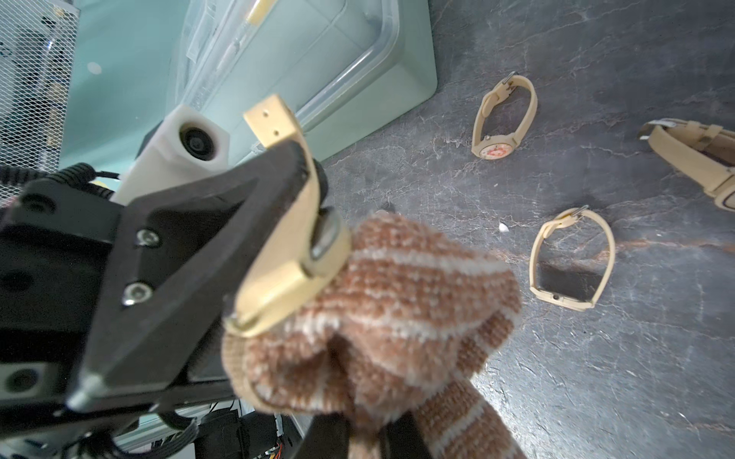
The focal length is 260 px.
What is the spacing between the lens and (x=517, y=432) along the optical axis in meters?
0.200

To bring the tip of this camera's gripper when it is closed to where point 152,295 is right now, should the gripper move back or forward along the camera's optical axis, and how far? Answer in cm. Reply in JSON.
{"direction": "back", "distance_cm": 1.8}

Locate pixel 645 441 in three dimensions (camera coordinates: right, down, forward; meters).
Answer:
(0.183, 0.131, 0.166)

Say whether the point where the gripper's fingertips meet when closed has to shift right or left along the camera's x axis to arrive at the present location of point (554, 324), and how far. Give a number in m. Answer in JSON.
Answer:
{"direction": "right", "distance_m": 0.145}

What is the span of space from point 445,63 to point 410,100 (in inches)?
1.82

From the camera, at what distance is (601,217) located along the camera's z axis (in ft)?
0.607

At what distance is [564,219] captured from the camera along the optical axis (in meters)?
0.196

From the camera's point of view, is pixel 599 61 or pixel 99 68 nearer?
pixel 599 61

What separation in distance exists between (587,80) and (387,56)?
0.505 ft

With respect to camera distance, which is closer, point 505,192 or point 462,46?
point 505,192

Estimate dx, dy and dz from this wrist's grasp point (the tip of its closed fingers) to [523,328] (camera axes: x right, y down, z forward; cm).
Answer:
(12.7, 2.7, 10.8)

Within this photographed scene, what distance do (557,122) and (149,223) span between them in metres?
0.266

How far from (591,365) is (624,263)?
0.233 feet

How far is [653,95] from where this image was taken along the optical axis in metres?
0.176

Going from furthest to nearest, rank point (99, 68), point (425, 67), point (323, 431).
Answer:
1. point (99, 68)
2. point (425, 67)
3. point (323, 431)

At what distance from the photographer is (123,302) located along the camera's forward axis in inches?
3.08

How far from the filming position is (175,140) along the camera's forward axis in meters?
0.124

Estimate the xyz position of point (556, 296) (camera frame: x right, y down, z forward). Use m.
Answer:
(0.148, 0.051, 0.194)

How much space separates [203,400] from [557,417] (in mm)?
234

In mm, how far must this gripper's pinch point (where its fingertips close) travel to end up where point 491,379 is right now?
172

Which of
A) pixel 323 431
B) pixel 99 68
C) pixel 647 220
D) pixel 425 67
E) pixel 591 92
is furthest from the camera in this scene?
pixel 99 68

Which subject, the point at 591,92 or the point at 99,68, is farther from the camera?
the point at 99,68

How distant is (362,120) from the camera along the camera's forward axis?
27.6cm

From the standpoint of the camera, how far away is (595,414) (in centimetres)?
17.9

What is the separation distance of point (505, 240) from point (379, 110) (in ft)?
0.543

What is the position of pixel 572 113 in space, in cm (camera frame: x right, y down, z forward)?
(16.3, -7.9, 19.8)

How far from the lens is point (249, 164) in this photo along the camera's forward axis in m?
0.090
